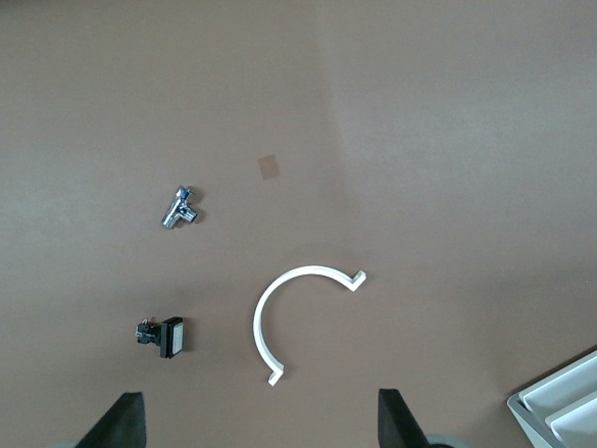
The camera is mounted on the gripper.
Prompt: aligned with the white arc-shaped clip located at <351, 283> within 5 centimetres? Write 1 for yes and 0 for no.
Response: 0

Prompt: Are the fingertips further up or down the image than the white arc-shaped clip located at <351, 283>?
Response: In the image, the fingertips appear further down.

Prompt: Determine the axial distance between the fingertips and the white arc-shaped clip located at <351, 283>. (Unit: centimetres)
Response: Roughly 35.7 centimetres ahead of the tips.

